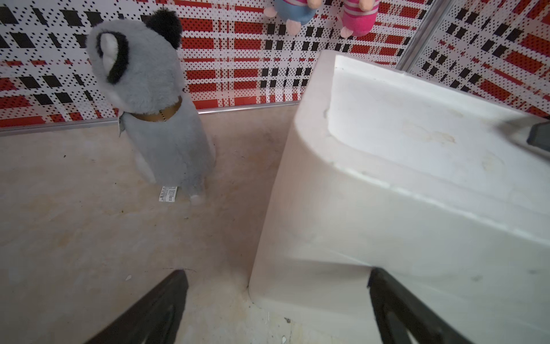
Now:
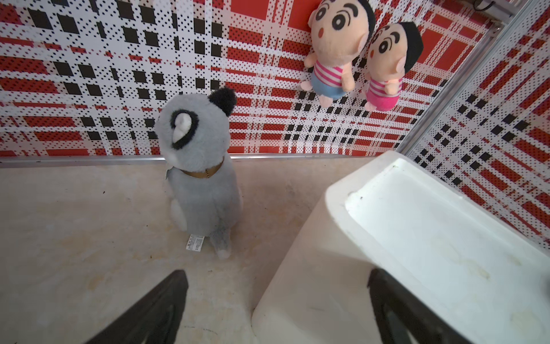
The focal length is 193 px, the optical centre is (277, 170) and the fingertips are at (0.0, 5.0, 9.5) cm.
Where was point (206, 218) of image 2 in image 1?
[172, 165]
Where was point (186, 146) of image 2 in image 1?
[123, 79]
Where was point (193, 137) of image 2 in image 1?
[128, 66]
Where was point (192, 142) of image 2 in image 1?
[129, 73]
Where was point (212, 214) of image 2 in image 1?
[178, 161]
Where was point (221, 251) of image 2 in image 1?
[194, 196]
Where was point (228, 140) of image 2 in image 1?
[181, 76]
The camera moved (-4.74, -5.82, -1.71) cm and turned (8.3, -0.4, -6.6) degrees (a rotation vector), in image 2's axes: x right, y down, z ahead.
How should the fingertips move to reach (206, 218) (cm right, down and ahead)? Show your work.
Match in image 1: (172, 165)
Lens distortion: small, but non-square pixels can throw off triangulation
Depth by eye ≈ 33.0 cm
Right of the camera ≈ -12.2 cm
Down from the camera ≈ 7.7 cm
From the fingertips = (right, down, depth) - fingertips = (-12.2, 7.7, 33.0) - (0.0, 5.0, 9.5) = (-12.2, 2.7, 23.5) cm
Would closing now pinch that exact spot? no
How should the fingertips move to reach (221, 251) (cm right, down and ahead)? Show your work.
Match in image 1: (194, 196)
Lens distortion: small, but non-square pixels can throw off triangulation
Depth by eye ≈ 32.4 cm
Right of the camera ≈ -9.4 cm
Down from the camera ≈ 12.8 cm
From the fingertips = (right, down, depth) - fingertips = (-9.4, 12.8, 32.4) - (0.0, 5.0, 9.5) = (-9.4, 7.8, 22.9) cm
Would closing now pinch that exact spot? no
